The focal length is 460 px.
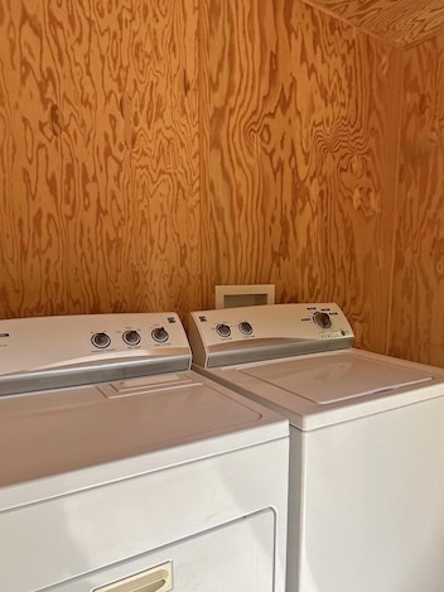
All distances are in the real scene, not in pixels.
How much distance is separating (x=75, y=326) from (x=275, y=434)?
71 cm

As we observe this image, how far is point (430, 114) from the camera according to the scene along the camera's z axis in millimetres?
2207

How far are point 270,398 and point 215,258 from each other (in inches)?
33.0

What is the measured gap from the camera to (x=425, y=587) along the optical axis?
1.36m

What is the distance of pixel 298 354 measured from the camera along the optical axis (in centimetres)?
172

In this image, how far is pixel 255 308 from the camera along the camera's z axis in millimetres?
1718

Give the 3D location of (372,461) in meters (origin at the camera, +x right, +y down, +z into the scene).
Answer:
(0.40, 0.44, 1.16)

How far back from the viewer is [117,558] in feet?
2.69

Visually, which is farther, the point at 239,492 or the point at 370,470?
the point at 370,470

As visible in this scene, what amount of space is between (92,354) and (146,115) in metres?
0.89

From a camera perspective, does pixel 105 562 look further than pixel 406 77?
No

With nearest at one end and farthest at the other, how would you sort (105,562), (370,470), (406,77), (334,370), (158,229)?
(105,562) → (370,470) → (334,370) → (158,229) → (406,77)

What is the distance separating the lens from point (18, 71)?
1521 mm

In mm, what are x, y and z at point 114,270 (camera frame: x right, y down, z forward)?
(-380, -81, 1692)

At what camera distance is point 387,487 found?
1.20 m

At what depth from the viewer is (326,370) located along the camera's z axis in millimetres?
1474

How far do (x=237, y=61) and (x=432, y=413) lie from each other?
59.0 inches

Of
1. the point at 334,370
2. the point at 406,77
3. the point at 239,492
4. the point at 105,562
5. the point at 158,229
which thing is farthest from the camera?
the point at 406,77

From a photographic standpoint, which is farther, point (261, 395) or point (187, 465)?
point (261, 395)

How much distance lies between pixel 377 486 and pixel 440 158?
164 cm

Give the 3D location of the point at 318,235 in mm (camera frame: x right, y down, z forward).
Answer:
(457, -272, 2139)

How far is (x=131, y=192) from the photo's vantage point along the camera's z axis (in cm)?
170

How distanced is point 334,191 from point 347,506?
1.48m
